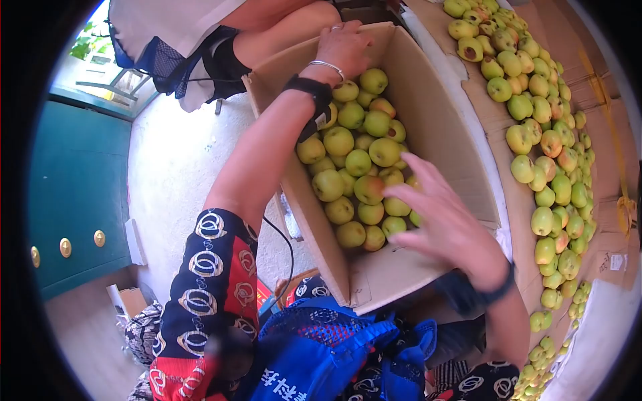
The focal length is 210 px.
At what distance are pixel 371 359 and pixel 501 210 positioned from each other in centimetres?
37.9

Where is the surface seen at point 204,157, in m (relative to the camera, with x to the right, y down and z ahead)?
(-0.591, -0.217, 0.727)

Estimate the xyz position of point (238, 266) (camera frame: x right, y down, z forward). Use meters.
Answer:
(-0.100, 0.058, 0.177)

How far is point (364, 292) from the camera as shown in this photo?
0.991 ft

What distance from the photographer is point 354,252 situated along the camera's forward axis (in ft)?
1.66

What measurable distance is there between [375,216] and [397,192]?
0.722 ft

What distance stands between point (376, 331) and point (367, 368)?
75 mm

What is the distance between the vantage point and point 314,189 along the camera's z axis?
0.41 m

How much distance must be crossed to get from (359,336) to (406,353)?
0.589 feet

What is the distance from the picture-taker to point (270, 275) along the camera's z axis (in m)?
0.77

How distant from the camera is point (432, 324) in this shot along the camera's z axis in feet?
1.32

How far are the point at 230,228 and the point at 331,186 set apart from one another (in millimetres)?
240

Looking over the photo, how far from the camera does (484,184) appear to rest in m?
0.26

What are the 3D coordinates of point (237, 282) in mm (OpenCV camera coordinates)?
(-99, 73, 171)

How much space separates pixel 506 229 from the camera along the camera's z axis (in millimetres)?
343

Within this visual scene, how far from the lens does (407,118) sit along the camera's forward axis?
1.388 ft

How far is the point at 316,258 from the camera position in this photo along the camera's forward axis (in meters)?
0.27

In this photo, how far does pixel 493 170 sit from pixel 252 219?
0.44m
